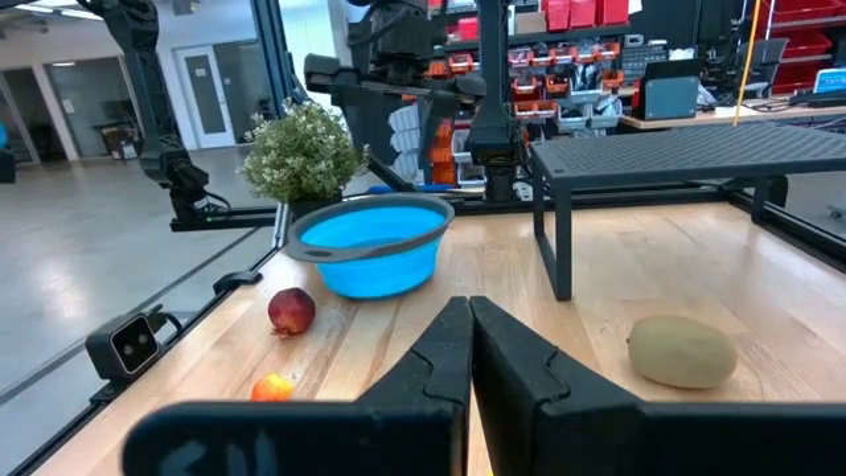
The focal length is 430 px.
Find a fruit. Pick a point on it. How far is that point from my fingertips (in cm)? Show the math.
Where the fingertips would meet: at (466, 312), depth ≈ 10.9 cm
Fruit: at (682, 355), depth ≈ 30.8 cm
Forward = object depth − fingertip depth = 30.8 − 10.9 = 19.9 cm
Right of the fingertips ≈ 17.7 cm
Down from the fingertips ≈ 6.5 cm
Total distance = √(forward² + right² + down²) = √(19.9² + 17.7² + 6.5²) = 27.4 cm
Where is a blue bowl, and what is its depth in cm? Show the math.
Pixel: (394, 246)
Opposite edges: (296, 259), (440, 238)
Span in pixels = √((440 − 296)² + (259 − 238)²) = 146 px
True span ≈ 15.3 cm
Depth = focal length × true span ÷ span in pixels = 430 × 15.3 ÷ 146 = 45.1 cm
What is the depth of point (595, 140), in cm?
56.0
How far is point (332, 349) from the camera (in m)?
0.412
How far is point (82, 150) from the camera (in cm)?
474.2
